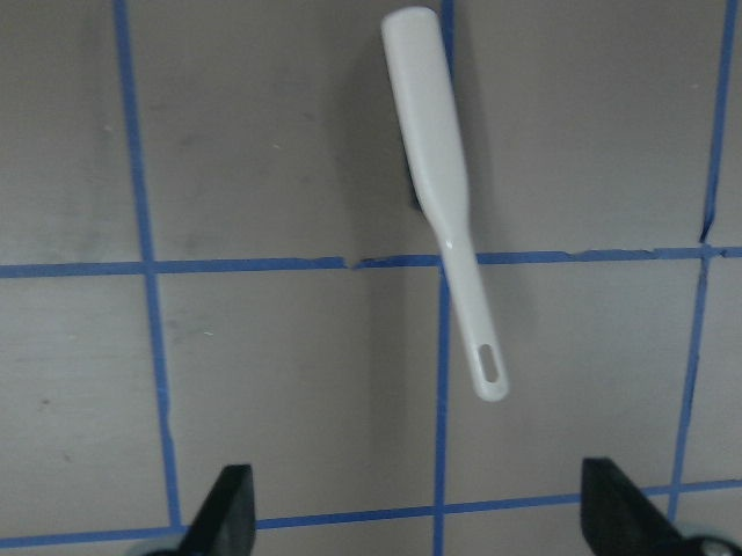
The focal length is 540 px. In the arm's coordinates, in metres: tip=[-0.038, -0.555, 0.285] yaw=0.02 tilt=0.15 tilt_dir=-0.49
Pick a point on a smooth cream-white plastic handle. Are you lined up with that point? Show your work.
Smooth cream-white plastic handle: pixel (410, 29)
Spot straight below the gripper: (345, 289)
Offset right in the picture ≈ 0.046 m
Offset up in the picture ≈ 0.187 m
Picture right, in the arm's axes = (cos(yaw), sin(yaw)) = (cos(0.02), sin(0.02)) = (1.000, 0.020)
Picture up, in the arm's axes = (-sin(yaw), cos(yaw)) = (-0.020, 1.000)
Move = offset right × picture right + offset up × picture up = 0.046 × (1.000, 0.020) + 0.187 × (-0.020, 1.000) = (0.042, 0.188) m
New position = tip + move = (-0.038, -0.555) + (0.042, 0.188) = (0.004, -0.367) m
Length of the move = √(0.042² + 0.188²) = 0.193 m
Lined up (within 0.02 m)? 0.193 ≥ 0.02, so no
